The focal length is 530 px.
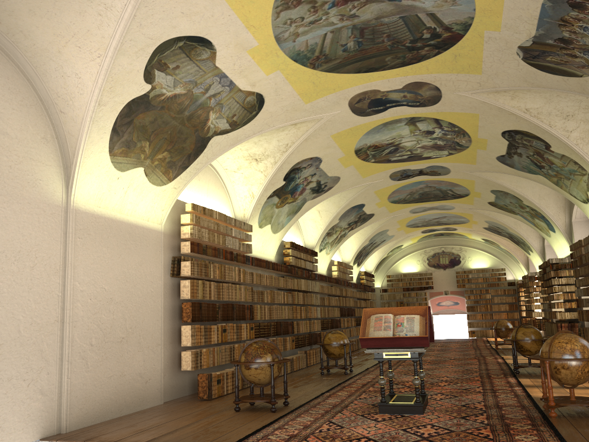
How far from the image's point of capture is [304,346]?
2087 centimetres

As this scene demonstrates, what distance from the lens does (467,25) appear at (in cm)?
1025

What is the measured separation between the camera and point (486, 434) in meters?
7.76

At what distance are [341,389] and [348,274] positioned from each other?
57.8 ft

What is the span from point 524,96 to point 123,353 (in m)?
11.1

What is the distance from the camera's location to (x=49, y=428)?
8865 mm

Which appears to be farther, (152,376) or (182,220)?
(182,220)

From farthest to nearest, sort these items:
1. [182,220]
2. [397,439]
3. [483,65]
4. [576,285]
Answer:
1. [576,285]
2. [182,220]
3. [483,65]
4. [397,439]

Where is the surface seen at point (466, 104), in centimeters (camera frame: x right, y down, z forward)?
(457, -310, 1410)

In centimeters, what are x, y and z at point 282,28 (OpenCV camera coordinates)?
(-23, -370, 1016)

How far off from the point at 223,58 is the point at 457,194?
1727 cm

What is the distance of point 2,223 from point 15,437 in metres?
3.40

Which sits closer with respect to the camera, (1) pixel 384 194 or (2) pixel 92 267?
(2) pixel 92 267

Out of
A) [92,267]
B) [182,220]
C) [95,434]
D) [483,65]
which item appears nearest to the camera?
[95,434]

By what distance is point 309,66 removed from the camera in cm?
1176

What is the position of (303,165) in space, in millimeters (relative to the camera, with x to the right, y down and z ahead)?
(298, -1793, 17076)

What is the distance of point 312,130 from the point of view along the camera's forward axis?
1505cm

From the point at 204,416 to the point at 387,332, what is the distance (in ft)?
12.9

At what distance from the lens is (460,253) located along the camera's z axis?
39247 mm

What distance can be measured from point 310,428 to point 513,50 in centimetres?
830

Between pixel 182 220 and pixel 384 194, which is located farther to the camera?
pixel 384 194

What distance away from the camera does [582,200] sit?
16645mm

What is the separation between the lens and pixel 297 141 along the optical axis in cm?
1538
